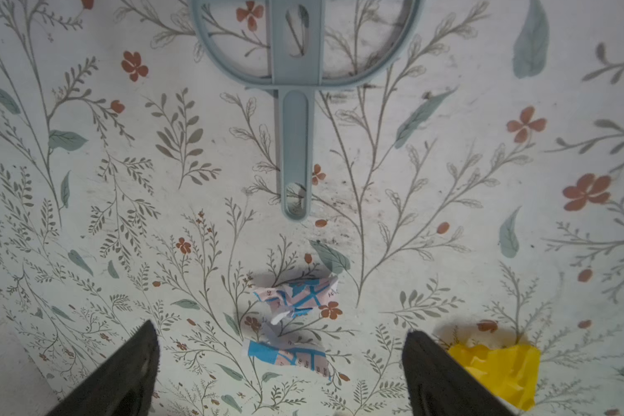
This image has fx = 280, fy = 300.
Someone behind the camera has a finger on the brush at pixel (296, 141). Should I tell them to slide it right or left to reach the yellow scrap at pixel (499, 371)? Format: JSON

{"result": "right"}

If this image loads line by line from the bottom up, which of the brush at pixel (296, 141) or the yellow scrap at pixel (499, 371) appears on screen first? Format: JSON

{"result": "the yellow scrap"}

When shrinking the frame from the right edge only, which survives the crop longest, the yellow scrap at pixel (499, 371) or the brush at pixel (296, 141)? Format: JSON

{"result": "the brush"}

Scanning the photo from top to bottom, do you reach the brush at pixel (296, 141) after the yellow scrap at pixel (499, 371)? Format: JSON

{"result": "no"}

